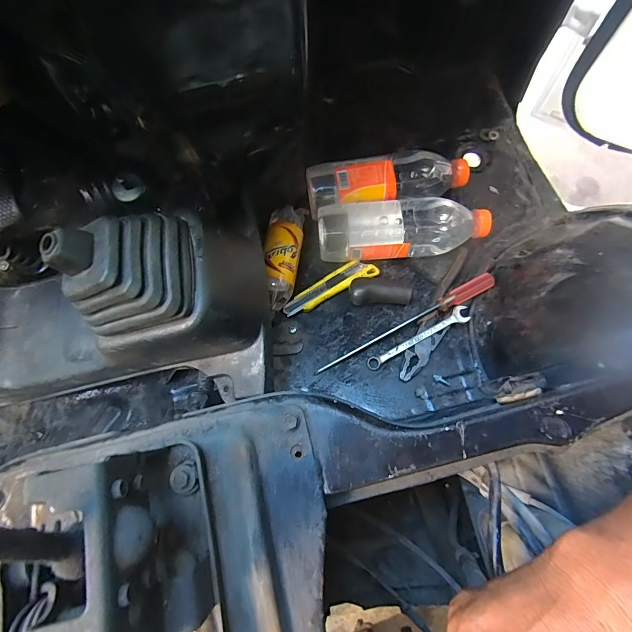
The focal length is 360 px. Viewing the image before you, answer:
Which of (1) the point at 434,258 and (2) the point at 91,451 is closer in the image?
(2) the point at 91,451

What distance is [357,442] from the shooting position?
0.274m

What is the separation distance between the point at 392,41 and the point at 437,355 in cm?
53.9

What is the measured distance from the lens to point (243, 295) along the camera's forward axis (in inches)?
15.87

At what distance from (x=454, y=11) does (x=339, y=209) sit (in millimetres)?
365

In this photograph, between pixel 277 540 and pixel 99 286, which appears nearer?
pixel 277 540

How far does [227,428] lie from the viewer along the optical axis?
0.910 ft

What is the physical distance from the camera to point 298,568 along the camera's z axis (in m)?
0.251

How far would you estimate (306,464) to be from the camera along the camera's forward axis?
0.889 feet

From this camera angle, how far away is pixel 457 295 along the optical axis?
49.5cm

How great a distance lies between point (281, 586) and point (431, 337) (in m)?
0.343

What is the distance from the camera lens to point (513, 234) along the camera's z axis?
1.868 feet

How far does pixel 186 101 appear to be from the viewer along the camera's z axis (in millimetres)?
436

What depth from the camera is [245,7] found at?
0.394m

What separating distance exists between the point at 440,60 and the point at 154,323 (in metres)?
0.654

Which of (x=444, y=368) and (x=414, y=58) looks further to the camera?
(x=414, y=58)

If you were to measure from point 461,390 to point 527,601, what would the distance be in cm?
28.8

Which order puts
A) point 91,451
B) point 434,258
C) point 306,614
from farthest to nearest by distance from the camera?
point 434,258 → point 91,451 → point 306,614

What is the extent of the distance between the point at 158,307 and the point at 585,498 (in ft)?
1.459

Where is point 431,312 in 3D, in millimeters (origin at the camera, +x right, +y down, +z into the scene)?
(160, -5, 503)

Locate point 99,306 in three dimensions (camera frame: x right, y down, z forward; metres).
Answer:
(-0.188, -0.008, 0.314)

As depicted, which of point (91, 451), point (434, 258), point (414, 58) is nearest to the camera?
point (91, 451)

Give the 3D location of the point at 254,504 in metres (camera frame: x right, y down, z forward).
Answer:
(-0.044, 0.135, 0.261)
